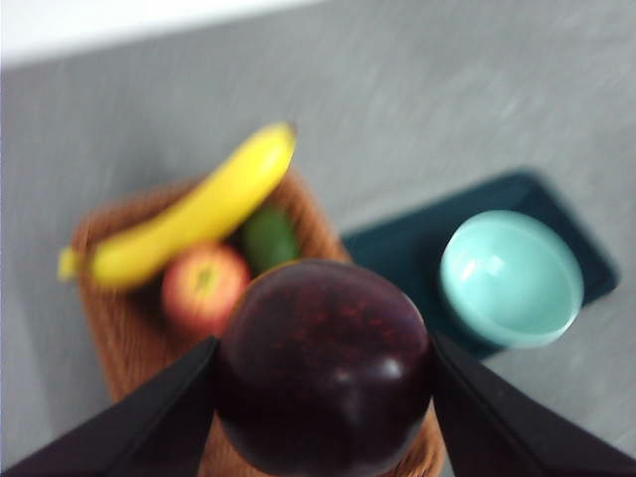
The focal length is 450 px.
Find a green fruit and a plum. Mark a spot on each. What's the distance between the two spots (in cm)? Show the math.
Green fruit: at (270, 243), depth ~ 36.7 cm
Plum: at (323, 365), depth ~ 9.3 cm
Offset in the image plane ~ 5.0 cm
Depth offset = 36.7 - 9.3 = 27.4 cm
Total distance = sqrt(offset in the image plane**2 + depth offset**2) = sqrt(5.0**2 + 27.4**2) = 27.9 cm
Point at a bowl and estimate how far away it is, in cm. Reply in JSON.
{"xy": [511, 277], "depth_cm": 44.7}
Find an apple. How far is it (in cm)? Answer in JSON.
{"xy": [206, 278], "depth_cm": 33.4}
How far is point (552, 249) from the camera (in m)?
0.422
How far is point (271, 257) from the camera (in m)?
0.365
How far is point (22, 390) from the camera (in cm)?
35.9
